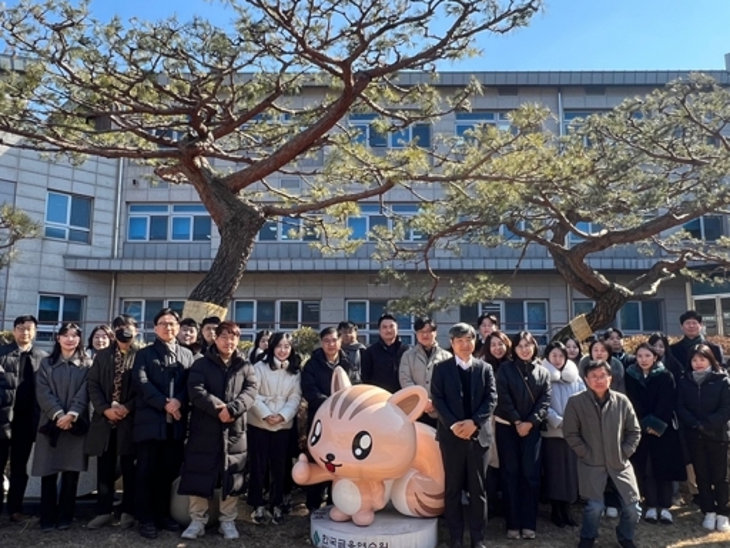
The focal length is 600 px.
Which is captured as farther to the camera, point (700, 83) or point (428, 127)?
point (428, 127)

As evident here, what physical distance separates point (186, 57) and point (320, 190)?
103 inches

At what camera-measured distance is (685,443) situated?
17.4 feet

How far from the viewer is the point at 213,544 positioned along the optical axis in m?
4.50

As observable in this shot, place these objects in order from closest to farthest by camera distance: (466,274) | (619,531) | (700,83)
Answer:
(619,531), (700,83), (466,274)

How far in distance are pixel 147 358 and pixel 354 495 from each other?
6.29ft

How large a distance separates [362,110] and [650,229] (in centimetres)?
437

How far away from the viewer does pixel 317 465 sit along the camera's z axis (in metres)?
4.62

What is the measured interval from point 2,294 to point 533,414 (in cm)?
1528

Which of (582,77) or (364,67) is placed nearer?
(364,67)

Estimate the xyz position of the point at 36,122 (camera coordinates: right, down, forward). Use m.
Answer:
(-3.62, -1.67, 6.68)

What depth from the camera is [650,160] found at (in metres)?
9.01

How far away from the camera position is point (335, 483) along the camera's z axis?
4.56 meters

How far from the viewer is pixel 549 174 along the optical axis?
650 centimetres

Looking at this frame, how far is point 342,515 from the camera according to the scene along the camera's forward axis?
4534mm

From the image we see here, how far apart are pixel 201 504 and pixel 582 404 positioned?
303 centimetres

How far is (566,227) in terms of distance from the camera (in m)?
8.63

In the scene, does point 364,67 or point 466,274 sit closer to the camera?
point 364,67

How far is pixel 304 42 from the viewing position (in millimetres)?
6049

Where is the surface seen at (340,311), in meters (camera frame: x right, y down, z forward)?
(-0.72, 1.09, 17.39)

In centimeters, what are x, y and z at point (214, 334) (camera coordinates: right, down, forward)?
(-131, 53, 525)

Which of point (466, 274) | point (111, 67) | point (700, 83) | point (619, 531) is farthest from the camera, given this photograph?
point (466, 274)

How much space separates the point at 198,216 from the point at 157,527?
14413 mm
